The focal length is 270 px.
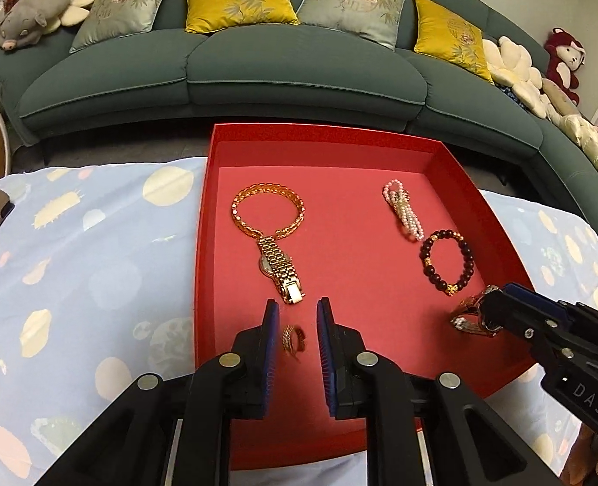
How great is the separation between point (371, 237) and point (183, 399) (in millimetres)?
192

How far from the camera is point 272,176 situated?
24.7 centimetres

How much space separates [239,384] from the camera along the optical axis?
0.237 feet

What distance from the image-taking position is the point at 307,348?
162mm

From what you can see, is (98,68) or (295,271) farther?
(98,68)

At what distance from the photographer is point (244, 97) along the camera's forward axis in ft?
2.11

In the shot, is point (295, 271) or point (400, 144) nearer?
point (295, 271)

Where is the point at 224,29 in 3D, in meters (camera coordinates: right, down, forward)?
(-0.256, -0.731, 0.687)

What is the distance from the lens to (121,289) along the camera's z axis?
0.16m

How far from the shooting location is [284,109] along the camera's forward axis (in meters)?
0.70

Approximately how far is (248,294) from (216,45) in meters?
0.76

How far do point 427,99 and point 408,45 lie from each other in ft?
1.56

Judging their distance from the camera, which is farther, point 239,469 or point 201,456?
point 239,469

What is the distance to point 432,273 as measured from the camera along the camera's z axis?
0.20 metres

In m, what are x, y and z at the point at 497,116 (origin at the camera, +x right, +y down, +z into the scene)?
(0.721, -0.460, 0.703)

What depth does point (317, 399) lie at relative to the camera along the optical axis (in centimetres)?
14.3

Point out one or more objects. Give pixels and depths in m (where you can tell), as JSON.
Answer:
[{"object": "small gold ring", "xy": [292, 341]}, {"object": "gold chain bracelet", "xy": [269, 210]}, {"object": "pale blue cloth", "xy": [79, 263], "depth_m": 0.163}, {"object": "gold watch", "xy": [278, 264], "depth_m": 0.185}, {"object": "long dark green sofa", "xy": [219, 75], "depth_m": 0.585}, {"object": "shallow red tray", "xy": [209, 227]}]

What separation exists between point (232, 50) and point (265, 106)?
19.4 centimetres
